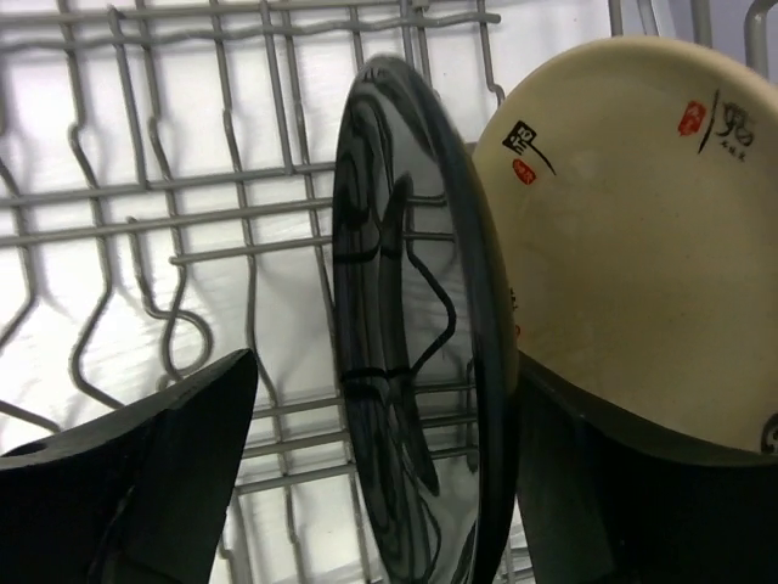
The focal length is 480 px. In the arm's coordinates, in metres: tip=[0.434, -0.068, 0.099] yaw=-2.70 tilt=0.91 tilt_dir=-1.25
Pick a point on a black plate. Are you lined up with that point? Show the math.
Black plate: pixel (377, 246)
Where the gripper would land if it went straight down: (363, 349)
Error right in the picture ≈ 0.004 m
Error up in the picture ≈ 0.037 m
Picture right, in the arm's axes = (cos(yaw), sin(yaw)) = (cos(-2.70), sin(-2.70)) = (-0.904, -0.427)
Picture up, in the arm's axes = (-sin(yaw), cos(yaw)) = (0.427, -0.904)
Move = error right × picture right + error up × picture up = 0.004 × (-0.904, -0.427) + 0.037 × (0.427, -0.904) = (0.012, -0.035) m
Target = tip + move = (0.434, -0.068) + (0.012, -0.035) = (0.446, -0.103) m
Distance to move = √(0.012² + (-0.035)²) = 0.037 m
Lined up (within 0.02 m)? 0.037 ≥ 0.02, so no
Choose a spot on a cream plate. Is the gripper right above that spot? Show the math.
Cream plate: pixel (625, 163)
Where the gripper would land if it went straight down: (363, 349)
Error right in the picture ≈ 0.072 m
Error up in the picture ≈ 0.057 m
Picture right, in the arm's axes = (cos(yaw), sin(yaw)) = (cos(-2.70), sin(-2.70)) = (-0.904, -0.427)
Picture up, in the arm's axes = (-sin(yaw), cos(yaw)) = (0.427, -0.904)
Move = error right × picture right + error up × picture up = 0.072 × (-0.904, -0.427) + 0.057 × (0.427, -0.904) = (-0.041, -0.082) m
Target = tip + move = (0.434, -0.068) + (-0.041, -0.082) = (0.393, -0.150) m
Distance to move = √((-0.041)² + (-0.082)²) = 0.092 m
Lined up (within 0.02 m)? 0.092 ≥ 0.02, so no
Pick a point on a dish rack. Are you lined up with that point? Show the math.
Dish rack: pixel (168, 128)
Where the gripper would land if it went straight down: (363, 349)
Error right in the picture ≈ -0.078 m
Error up in the picture ≈ 0.090 m
Picture right, in the arm's axes = (cos(yaw), sin(yaw)) = (cos(-2.70), sin(-2.70)) = (-0.904, -0.427)
Picture up, in the arm's axes = (-sin(yaw), cos(yaw)) = (0.427, -0.904)
Move = error right × picture right + error up × picture up = -0.078 × (-0.904, -0.427) + 0.090 × (0.427, -0.904) = (0.109, -0.048) m
Target = tip + move = (0.434, -0.068) + (0.109, -0.048) = (0.543, -0.116) m
Distance to move = √(0.109² + (-0.048)²) = 0.119 m
Lined up (within 0.02 m)? 0.119 ≥ 0.02, so no
